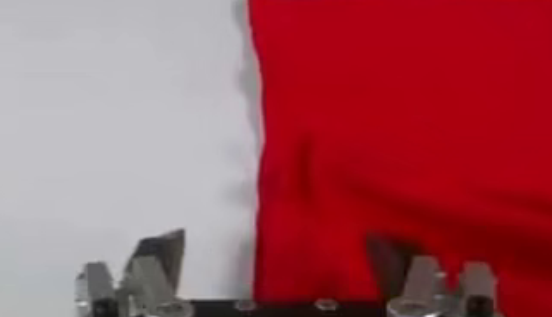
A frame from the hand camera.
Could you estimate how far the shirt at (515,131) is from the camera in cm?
From the viewpoint of this photo, the shirt at (515,131) is 35.8 centimeters away.
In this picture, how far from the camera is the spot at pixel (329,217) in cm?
The estimated depth of the spot at pixel (329,217) from the camera is 28.8 centimeters.
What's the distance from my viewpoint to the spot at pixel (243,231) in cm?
The spot at pixel (243,231) lies at roughly 28.4 centimeters from the camera.
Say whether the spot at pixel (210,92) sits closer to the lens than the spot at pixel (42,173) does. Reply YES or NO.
NO
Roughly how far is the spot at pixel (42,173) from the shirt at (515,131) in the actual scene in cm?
Measured in 3D, the distance from the spot at pixel (42,173) to the shirt at (515,131) is 28.4 centimeters.
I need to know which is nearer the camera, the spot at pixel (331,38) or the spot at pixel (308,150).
Between the spot at pixel (331,38) and the spot at pixel (308,150), the one closer to the camera is the spot at pixel (308,150).
